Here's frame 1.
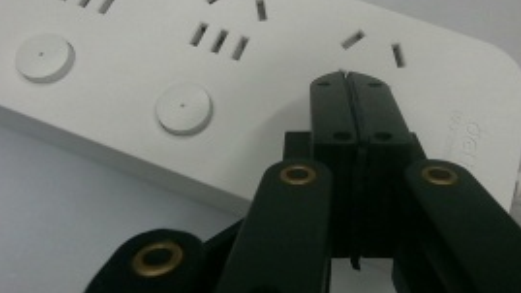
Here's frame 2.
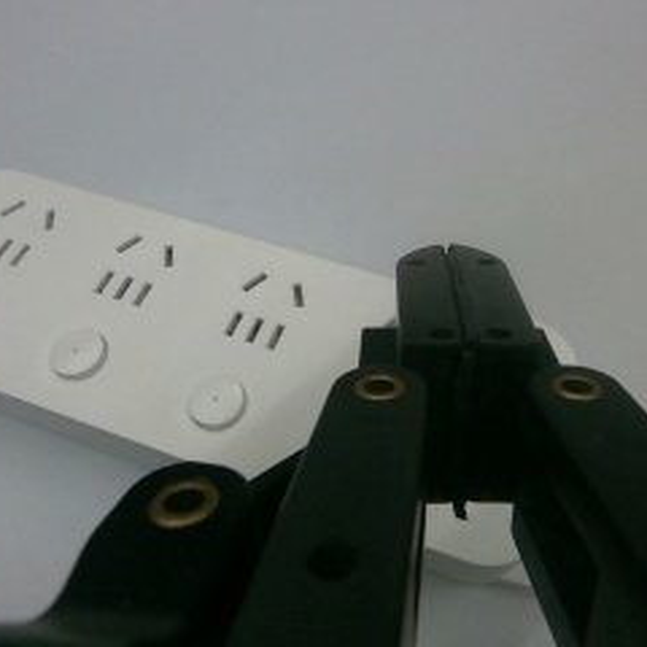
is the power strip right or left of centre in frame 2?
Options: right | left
left
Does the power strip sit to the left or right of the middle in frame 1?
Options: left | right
left
